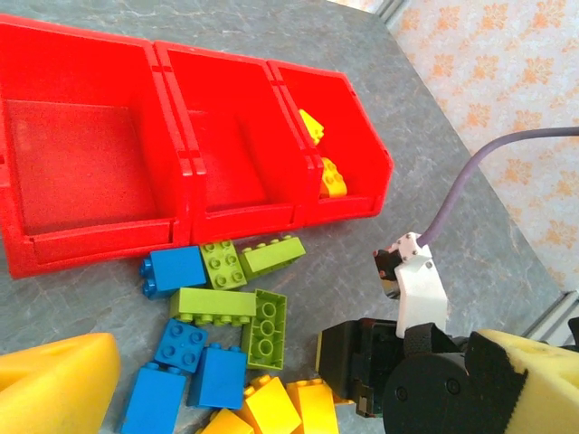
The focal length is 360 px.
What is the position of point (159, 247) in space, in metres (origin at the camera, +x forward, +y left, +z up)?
(0.277, 0.098, -0.023)

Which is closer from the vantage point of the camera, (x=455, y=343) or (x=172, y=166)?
(x=455, y=343)

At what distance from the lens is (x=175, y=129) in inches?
10.93

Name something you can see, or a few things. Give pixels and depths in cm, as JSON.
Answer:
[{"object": "blue lego", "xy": [217, 375], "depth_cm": 25.5}]

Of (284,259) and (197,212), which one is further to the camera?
(284,259)

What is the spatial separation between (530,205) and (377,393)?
64.4cm

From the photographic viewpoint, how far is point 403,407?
0.166m

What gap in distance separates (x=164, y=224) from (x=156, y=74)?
128 millimetres

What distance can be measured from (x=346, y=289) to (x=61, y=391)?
34.2 cm

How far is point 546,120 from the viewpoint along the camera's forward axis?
66.6cm

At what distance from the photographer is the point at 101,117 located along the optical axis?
338 mm

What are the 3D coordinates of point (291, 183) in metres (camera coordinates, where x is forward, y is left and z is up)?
(0.355, -0.007, 0.034)

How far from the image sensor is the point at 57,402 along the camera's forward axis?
0.239ft

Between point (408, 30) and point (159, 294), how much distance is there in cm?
85.2

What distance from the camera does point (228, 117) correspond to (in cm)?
41.9

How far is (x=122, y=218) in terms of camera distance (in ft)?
0.996

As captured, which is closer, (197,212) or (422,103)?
(197,212)

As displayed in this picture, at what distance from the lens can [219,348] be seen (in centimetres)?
26.7
